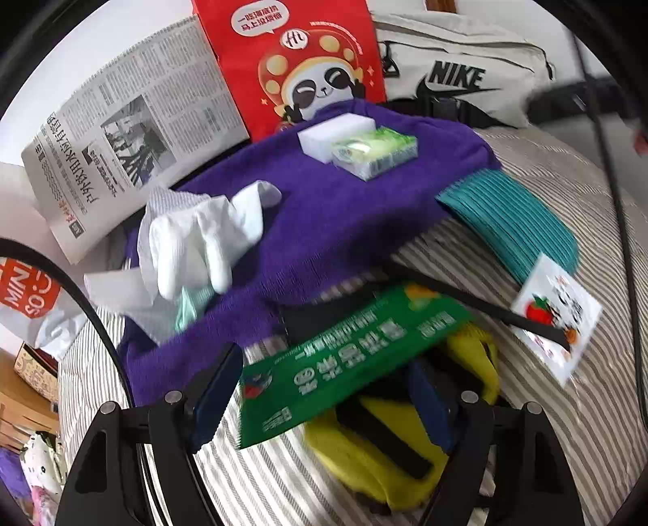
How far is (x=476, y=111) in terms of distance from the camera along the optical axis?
24.9cm

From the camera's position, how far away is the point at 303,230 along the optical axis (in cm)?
19.8

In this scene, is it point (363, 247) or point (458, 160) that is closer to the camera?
point (363, 247)

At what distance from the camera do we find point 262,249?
0.20 meters

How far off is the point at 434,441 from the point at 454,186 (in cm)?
16.8

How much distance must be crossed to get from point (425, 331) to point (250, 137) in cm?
30.1

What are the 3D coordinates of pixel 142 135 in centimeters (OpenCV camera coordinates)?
(-20.3, -16.6, 19.3)

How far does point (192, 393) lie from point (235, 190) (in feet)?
0.80

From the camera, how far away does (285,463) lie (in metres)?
0.11

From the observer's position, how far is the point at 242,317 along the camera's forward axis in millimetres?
135

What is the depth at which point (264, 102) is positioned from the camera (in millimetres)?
245

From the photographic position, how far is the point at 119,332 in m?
0.20

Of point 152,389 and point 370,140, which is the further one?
point 370,140

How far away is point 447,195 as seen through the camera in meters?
0.15

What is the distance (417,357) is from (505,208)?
0.13 metres

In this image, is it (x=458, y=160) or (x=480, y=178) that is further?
(x=458, y=160)

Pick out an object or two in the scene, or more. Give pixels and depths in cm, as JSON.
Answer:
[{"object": "yellow cloth", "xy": [363, 457], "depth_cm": 8.3}, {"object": "green packet", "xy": [343, 357], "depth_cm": 11.2}]

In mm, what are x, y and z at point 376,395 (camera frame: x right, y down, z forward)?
(25, 52, 102)
